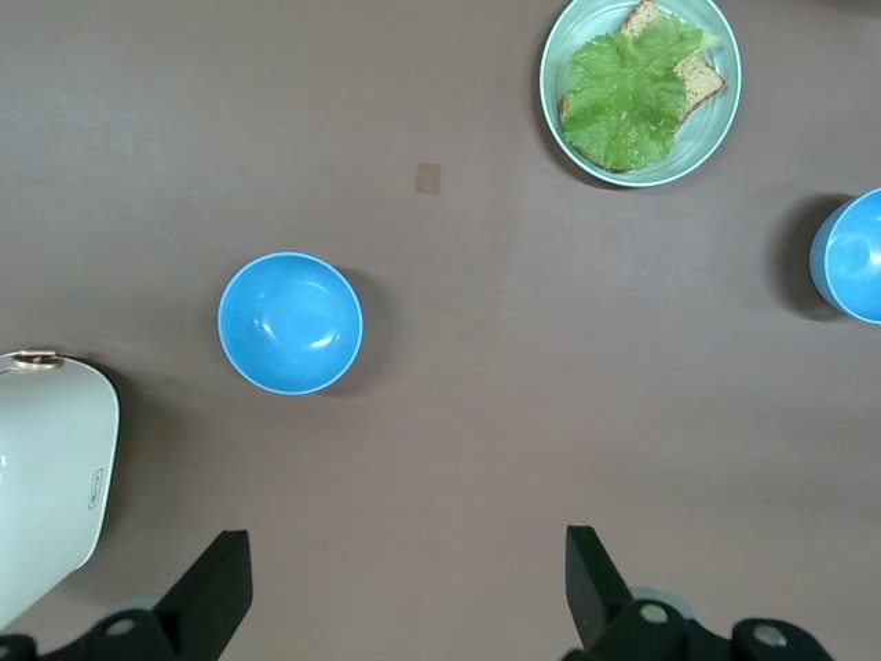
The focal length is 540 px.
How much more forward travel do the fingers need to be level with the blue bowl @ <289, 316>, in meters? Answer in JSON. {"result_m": 0.389}
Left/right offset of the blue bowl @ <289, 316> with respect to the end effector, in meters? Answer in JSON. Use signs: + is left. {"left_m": 0.150}
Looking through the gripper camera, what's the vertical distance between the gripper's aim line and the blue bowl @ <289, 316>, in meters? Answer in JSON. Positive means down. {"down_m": -0.049}
